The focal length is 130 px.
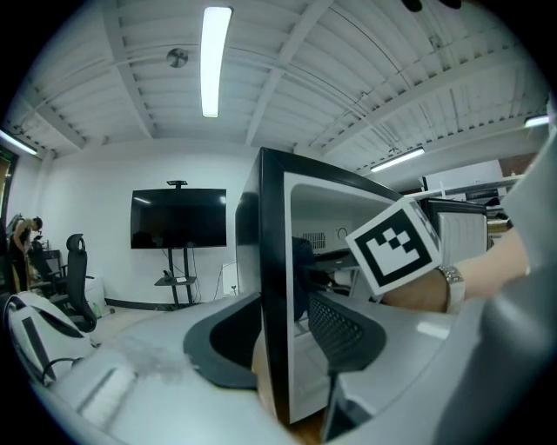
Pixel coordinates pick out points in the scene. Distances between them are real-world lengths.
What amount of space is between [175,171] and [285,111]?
6.339ft

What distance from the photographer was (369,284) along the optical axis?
10.2cm

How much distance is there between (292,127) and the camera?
1933 millimetres

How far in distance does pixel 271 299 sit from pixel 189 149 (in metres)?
2.622

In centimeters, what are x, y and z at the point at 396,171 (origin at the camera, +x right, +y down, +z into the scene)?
(297.4, -146.0, 269.3)

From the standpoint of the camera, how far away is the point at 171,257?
1.381m

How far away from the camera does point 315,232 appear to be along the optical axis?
37.8 centimetres

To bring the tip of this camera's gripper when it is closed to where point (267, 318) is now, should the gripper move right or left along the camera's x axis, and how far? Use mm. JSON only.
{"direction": "left", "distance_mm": 22}

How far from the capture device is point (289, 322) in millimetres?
106

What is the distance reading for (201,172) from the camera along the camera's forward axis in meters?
1.794

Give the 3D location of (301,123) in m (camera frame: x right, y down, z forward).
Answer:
(0.293, -1.714, 1.846)

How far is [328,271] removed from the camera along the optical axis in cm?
15.1

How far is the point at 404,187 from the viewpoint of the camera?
2.881 metres

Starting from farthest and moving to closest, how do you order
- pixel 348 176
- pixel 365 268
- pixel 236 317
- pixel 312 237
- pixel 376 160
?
pixel 376 160 > pixel 312 237 > pixel 348 176 > pixel 365 268 > pixel 236 317

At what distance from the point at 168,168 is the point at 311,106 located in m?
2.366

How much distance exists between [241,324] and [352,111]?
252.4cm

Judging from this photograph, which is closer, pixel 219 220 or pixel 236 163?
pixel 219 220

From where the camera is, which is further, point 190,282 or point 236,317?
point 190,282

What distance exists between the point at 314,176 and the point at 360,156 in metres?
3.482

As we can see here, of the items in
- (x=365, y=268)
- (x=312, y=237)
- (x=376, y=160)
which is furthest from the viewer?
(x=376, y=160)

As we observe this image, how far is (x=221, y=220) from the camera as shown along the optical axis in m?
1.482

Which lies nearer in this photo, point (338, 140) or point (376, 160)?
point (338, 140)

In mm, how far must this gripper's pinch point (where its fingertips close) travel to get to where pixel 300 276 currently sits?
103

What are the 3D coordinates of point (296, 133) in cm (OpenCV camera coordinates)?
(22.5, -169.9, 208.6)

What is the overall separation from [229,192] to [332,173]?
2.088m

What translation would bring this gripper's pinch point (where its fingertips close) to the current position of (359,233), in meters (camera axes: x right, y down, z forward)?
(0.063, -0.047, 0.003)

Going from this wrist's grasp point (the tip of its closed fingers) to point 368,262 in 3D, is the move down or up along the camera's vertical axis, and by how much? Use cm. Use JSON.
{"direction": "up", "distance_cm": 2.1}
